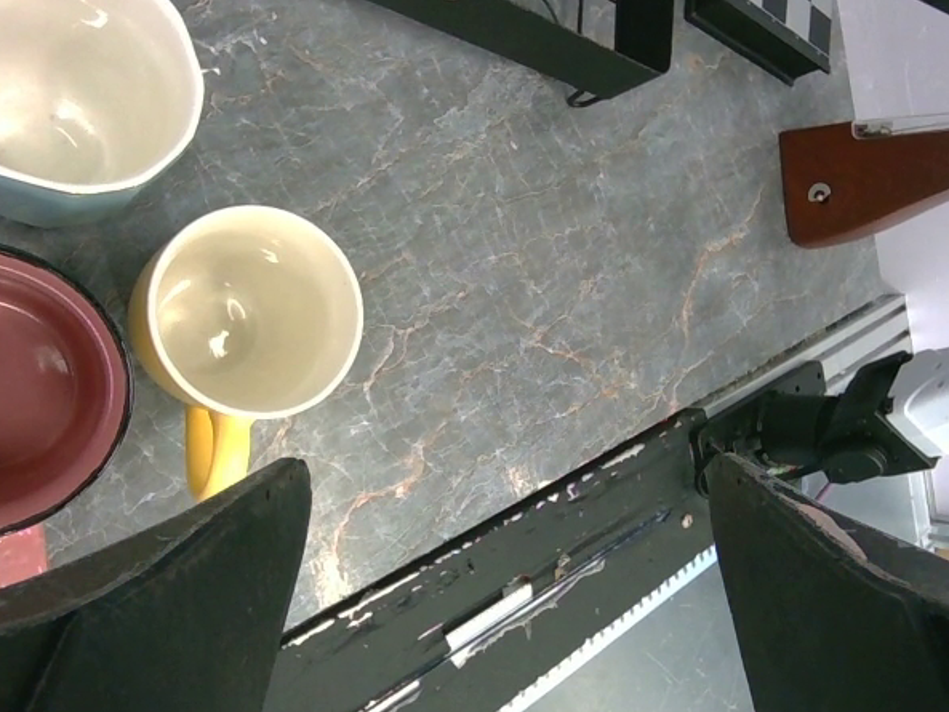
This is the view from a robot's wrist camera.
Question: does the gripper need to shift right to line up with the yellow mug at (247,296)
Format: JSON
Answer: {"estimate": false}

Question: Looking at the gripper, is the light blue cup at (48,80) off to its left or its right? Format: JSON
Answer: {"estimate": "left"}

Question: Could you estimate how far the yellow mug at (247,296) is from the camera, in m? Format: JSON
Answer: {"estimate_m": 0.342}

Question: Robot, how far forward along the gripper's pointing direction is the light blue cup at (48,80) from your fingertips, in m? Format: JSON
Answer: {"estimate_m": 0.201}

